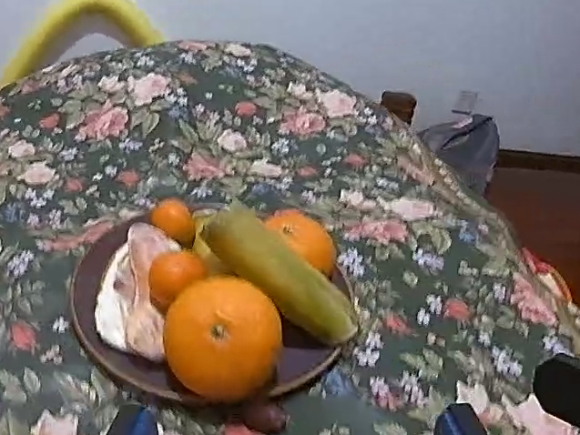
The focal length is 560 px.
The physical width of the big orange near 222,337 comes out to 6.5 centimetres.
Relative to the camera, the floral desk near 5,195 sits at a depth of 51.9 centimetres.
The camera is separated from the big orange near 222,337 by 28.9 centimetres.
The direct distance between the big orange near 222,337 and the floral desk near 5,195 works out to 36.7 centimetres.
